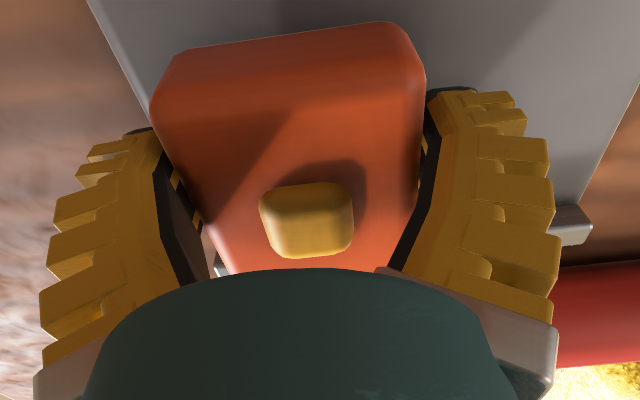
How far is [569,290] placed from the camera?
0.243 meters

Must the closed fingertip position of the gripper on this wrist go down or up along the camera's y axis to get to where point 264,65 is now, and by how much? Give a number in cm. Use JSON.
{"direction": "up", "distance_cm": 2.1}

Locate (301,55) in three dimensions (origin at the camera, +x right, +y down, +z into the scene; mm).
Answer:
(-5, -35, 92)

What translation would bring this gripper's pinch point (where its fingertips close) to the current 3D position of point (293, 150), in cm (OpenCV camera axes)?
(-0.1, -0.1, -2.2)

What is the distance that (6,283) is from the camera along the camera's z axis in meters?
0.265

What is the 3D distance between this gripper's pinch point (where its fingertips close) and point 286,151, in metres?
0.022

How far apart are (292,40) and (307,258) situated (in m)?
0.069

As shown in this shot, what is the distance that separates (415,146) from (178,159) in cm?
6.2

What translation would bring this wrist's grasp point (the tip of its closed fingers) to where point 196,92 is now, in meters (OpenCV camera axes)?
(-0.023, -0.014, -0.030)

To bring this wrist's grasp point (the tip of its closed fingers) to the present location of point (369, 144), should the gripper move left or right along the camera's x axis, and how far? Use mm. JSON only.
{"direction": "right", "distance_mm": 18}

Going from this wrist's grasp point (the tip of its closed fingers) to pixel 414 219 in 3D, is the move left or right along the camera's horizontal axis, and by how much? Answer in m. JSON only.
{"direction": "right", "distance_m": 0.025}

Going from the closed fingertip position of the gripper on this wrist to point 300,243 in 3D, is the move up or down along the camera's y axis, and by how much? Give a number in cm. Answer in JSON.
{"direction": "down", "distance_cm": 2.4}

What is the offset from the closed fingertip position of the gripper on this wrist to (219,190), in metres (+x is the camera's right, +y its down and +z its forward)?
(-0.023, 0.009, -0.013)

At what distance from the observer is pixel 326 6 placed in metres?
0.122

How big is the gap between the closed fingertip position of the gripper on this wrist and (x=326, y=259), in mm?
35

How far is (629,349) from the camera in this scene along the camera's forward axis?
234 millimetres

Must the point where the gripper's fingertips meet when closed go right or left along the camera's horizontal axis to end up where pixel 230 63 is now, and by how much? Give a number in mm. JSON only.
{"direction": "left", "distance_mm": 17}

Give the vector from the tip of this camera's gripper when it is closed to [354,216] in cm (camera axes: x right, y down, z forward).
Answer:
(1.6, 1.7, -0.3)

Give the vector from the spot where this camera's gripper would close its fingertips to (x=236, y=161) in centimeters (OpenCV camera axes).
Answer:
(-1.6, 0.2, -2.0)
